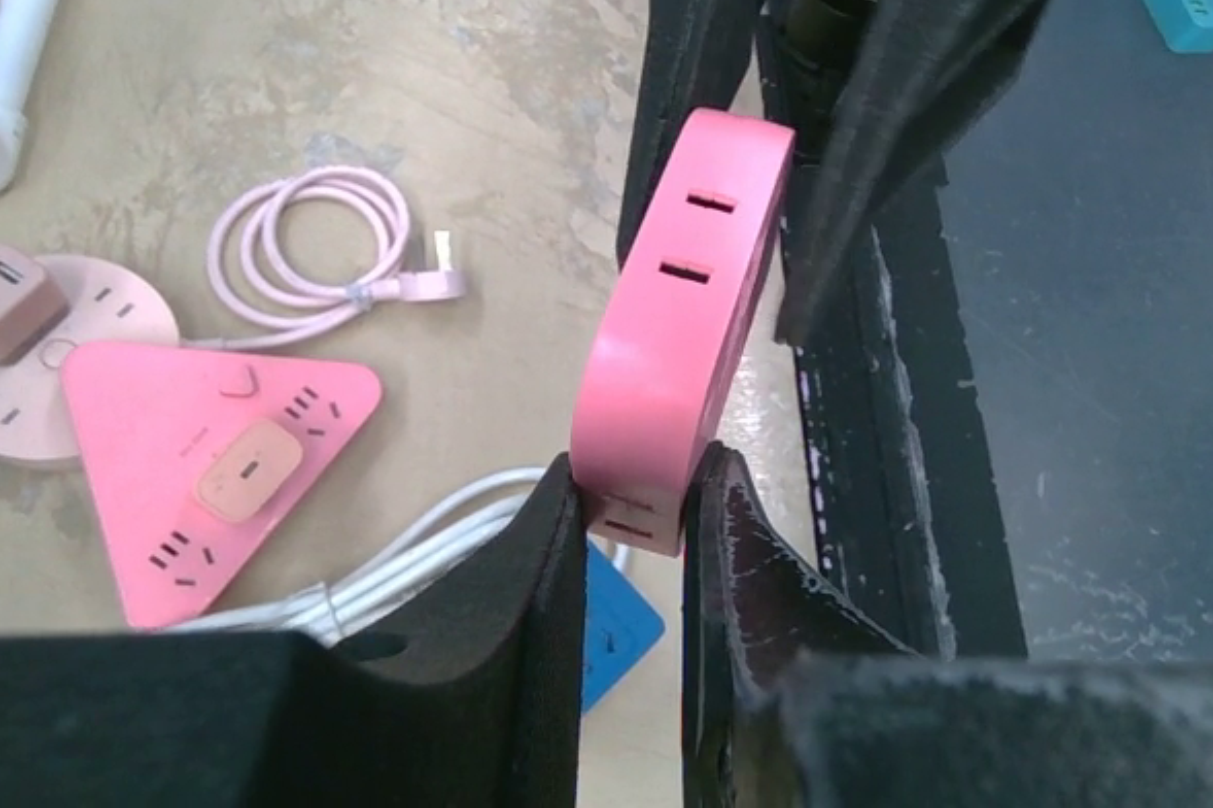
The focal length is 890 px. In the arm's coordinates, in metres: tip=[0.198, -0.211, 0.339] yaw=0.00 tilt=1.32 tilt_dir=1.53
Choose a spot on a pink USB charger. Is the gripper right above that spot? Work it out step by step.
Pink USB charger: at (666, 349)
Going straight down, the gripper lands at: (654, 466)
Gap right in the image ≈ -0.003 m
Gap up in the image ≈ 0.004 m
Image right, in the arm's axes = (cos(yaw), sin(yaw)) = (cos(0.00), sin(0.00)) = (1.000, 0.000)
Image up, in the arm's axes = (-sin(yaw), cos(yaw)) = (0.000, 1.000)
Move = gap right * image right + gap up * image up = -0.003 * (1.000, 0.000) + 0.004 * (0.000, 1.000) = (-0.003, 0.004) m
Target = tip + move = (0.198, -0.211) + (-0.003, 0.004) = (0.195, -0.207) m
Length of the move = sqrt((-0.003)^2 + 0.004^2) = 0.005 m
Lined up (within 0.02 m)? 0.005 < 0.02, so yes
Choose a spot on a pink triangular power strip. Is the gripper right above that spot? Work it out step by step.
Pink triangular power strip: at (211, 427)
Going straight down, the gripper lands at: (654, 466)
Gap right in the image ≈ -0.174 m
Gap up in the image ≈ 0.093 m
Image right, in the arm's axes = (cos(yaw), sin(yaw)) = (cos(0.00), sin(0.00)) = (1.000, 0.000)
Image up, in the arm's axes = (-sin(yaw), cos(yaw)) = (0.000, 1.000)
Move = gap right * image right + gap up * image up = -0.174 * (1.000, 0.000) + 0.093 * (0.000, 1.000) = (-0.174, 0.093) m
Target = tip + move = (0.198, -0.211) + (-0.174, 0.093) = (0.024, -0.118) m
Length of the move = sqrt((-0.174)^2 + 0.093^2) = 0.197 m
Lined up (within 0.02 m)? 0.197 >= 0.02, so no
